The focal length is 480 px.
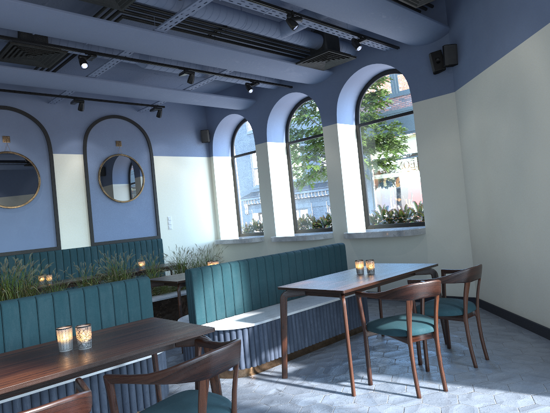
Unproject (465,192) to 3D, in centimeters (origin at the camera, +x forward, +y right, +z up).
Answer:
(595, 238, 18)

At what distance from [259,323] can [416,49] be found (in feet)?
14.1

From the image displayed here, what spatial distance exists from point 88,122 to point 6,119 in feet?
4.11

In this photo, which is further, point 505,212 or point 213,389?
point 505,212

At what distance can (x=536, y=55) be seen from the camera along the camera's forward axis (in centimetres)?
407

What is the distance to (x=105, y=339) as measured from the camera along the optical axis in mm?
2639

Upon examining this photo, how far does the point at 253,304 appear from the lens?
15.2 ft

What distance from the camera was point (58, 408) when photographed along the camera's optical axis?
161 cm

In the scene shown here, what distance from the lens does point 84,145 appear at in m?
7.92

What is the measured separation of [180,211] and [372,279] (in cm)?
588

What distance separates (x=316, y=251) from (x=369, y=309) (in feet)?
4.94

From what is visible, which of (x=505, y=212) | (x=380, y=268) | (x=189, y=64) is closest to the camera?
(x=380, y=268)

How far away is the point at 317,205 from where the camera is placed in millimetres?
8364

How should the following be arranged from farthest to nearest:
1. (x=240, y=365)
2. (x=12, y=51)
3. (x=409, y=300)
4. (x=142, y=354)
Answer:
(x=12, y=51), (x=240, y=365), (x=409, y=300), (x=142, y=354)

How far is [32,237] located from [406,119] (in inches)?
233

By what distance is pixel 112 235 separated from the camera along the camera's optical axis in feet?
26.8

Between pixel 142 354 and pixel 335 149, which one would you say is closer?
pixel 142 354

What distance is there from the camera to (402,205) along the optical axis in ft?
23.5

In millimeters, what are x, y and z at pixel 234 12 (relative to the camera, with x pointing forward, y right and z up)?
(5405, -460, 2203)

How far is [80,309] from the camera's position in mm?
3496

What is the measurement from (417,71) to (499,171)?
2025mm

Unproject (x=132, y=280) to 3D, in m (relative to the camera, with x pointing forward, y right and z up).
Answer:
(3.81, -1.14, -0.59)

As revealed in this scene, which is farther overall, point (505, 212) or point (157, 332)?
point (505, 212)
